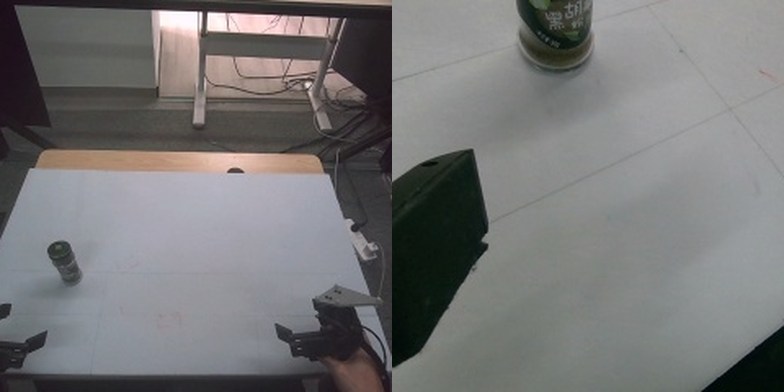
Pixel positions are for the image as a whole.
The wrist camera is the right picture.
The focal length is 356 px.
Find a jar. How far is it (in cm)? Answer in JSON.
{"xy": [556, 31], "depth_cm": 17.1}
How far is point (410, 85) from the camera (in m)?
0.178
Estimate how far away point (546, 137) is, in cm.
17.9
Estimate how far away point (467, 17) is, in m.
0.203
